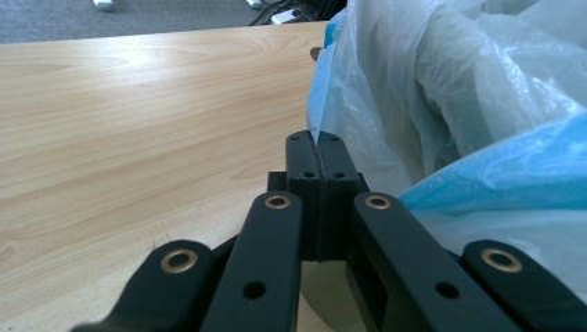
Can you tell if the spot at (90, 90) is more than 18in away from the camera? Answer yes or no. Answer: no
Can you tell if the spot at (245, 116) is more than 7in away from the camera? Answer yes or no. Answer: yes
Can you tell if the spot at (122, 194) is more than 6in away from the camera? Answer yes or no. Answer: yes
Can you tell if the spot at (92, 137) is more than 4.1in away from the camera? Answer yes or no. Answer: yes
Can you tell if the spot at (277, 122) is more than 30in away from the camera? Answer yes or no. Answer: no
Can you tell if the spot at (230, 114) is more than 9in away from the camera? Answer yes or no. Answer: yes
